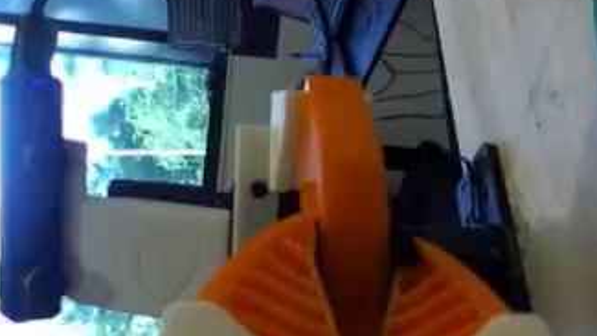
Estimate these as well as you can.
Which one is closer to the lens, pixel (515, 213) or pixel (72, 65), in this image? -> Pixel (515, 213) is closest.
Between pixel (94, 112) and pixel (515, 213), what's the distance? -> They're about 10.5 ft apart.
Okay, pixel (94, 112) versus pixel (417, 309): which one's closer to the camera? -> It's pixel (417, 309).
